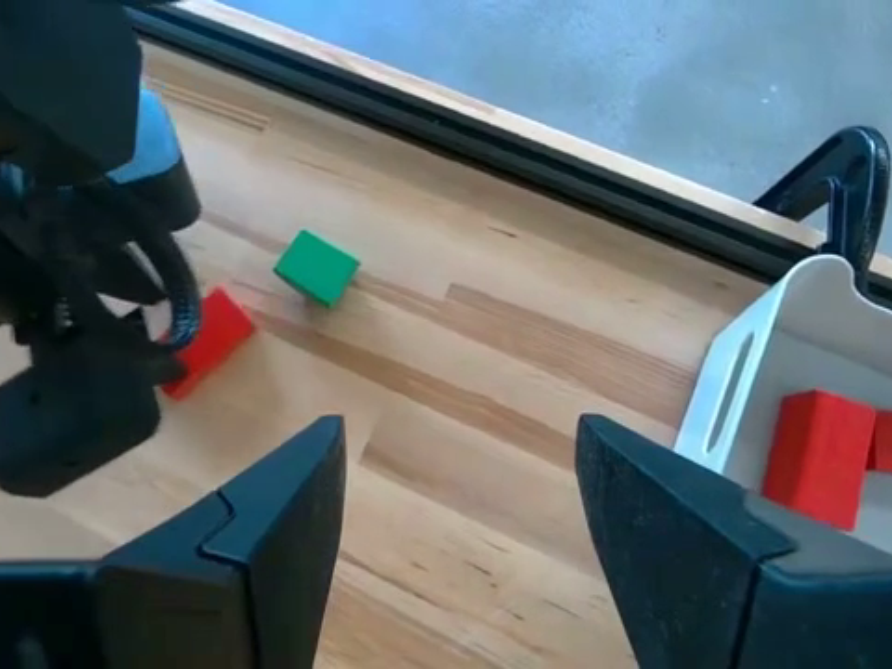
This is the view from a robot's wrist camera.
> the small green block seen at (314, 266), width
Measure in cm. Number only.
3.8
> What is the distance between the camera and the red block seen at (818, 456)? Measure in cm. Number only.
28.9
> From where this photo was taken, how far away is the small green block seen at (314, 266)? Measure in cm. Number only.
33.0
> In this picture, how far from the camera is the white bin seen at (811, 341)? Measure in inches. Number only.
12.8
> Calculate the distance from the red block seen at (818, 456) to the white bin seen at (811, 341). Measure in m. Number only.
0.070
